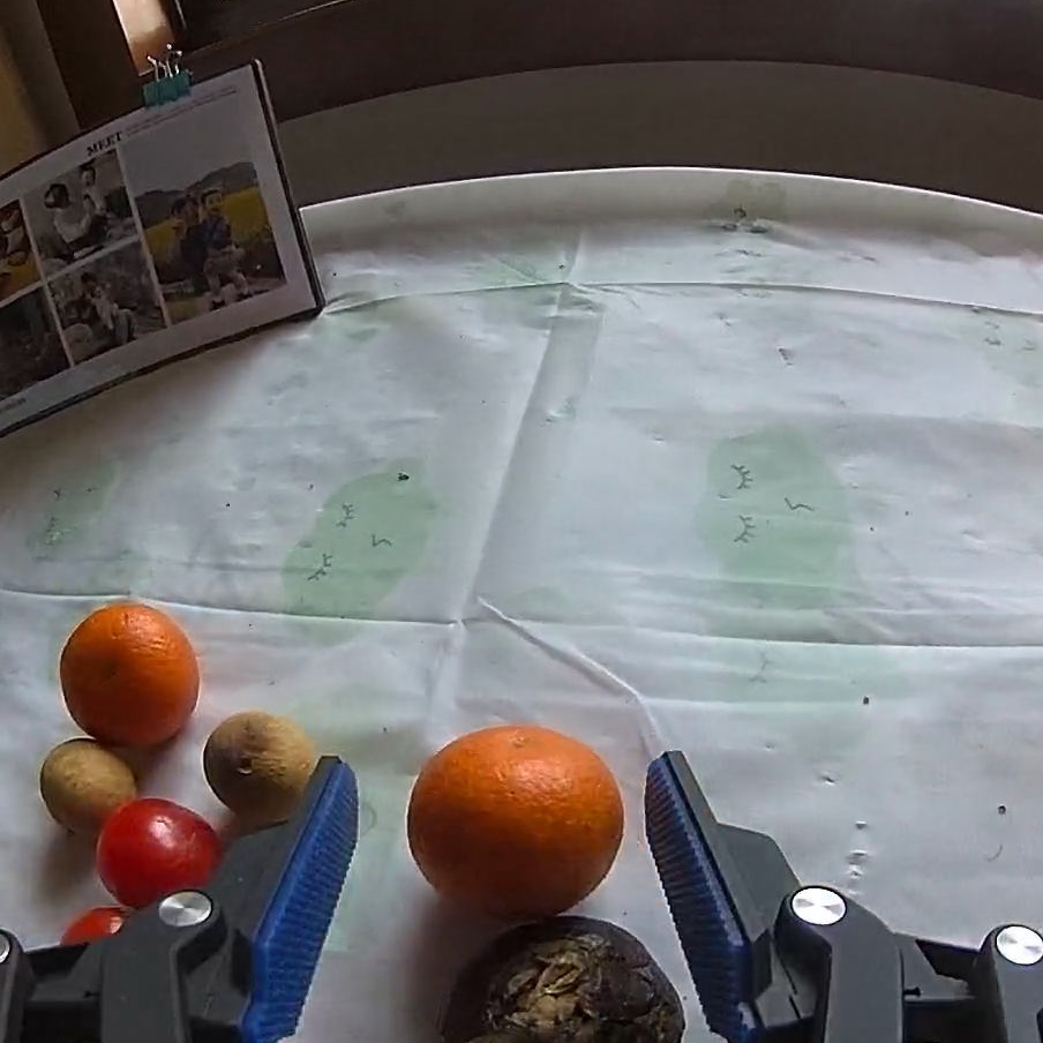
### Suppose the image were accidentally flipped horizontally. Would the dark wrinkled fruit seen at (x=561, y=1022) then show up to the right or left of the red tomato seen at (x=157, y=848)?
left

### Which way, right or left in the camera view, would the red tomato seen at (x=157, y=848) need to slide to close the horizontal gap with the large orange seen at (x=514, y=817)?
right

